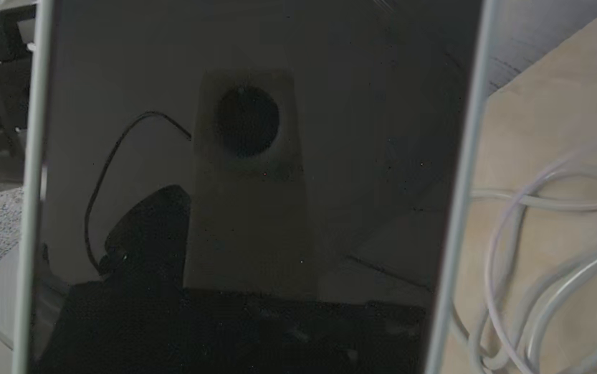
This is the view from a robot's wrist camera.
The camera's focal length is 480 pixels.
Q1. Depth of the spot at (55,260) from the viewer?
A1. It's 2.8 in away.

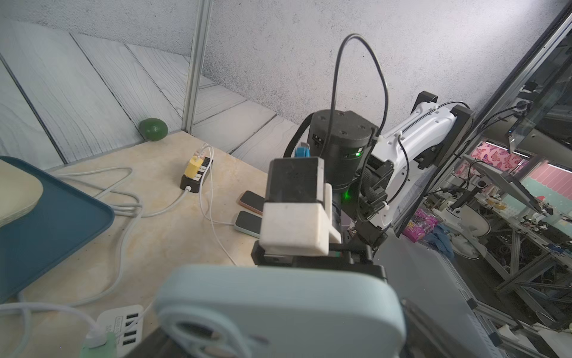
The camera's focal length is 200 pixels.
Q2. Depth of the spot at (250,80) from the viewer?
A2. It's 32.4 in away.

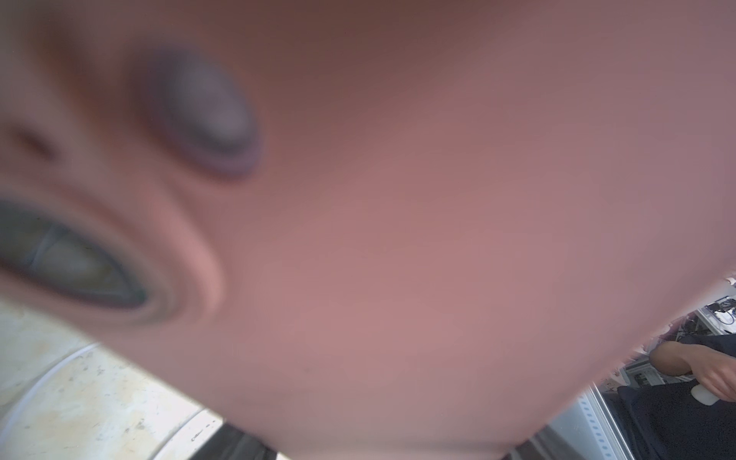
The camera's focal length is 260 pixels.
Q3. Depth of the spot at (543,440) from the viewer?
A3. It's 2.9 in away.

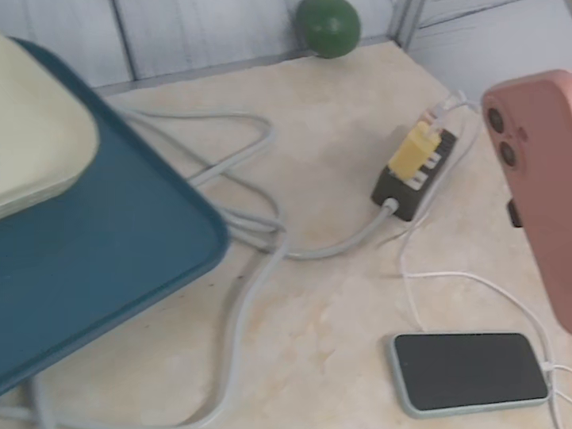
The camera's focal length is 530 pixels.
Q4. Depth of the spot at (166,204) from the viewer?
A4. It's 17.6 in away.

